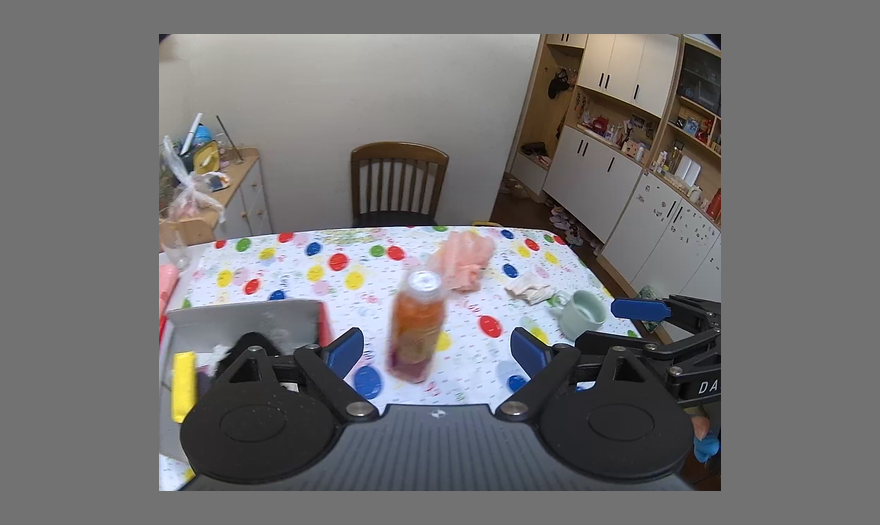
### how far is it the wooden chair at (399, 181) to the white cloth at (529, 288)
91.2 centimeters

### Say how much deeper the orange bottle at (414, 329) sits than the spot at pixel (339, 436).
22.5 centimeters

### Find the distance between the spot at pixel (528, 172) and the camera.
275.4 centimeters

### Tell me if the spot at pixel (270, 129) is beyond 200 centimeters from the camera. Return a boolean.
false

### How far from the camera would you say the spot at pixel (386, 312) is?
44.4 centimeters

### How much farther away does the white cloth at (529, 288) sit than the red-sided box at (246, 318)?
23.3 centimeters

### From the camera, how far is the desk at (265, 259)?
47.4 centimeters

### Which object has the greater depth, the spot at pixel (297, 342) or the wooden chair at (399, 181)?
the wooden chair at (399, 181)

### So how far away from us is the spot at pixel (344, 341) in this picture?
11.5 centimeters

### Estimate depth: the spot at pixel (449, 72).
92.1 centimeters

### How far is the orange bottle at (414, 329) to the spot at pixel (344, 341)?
16.2 centimeters

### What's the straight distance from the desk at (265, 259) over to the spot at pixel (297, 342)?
24.7 centimeters

